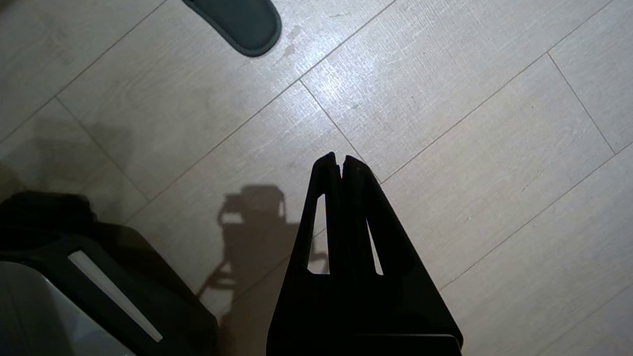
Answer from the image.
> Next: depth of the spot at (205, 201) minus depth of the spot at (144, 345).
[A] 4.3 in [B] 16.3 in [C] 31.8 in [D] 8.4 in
[D]
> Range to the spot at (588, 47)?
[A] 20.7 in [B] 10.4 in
[A]
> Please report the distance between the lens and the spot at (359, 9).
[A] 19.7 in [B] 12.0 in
[A]
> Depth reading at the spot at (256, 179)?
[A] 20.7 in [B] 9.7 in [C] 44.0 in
[A]
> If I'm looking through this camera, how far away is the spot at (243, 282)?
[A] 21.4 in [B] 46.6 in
[A]
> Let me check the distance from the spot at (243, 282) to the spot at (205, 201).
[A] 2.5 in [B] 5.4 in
[B]
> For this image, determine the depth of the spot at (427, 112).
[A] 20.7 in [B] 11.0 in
[A]
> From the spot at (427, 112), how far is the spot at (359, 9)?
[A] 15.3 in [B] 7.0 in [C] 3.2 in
[B]
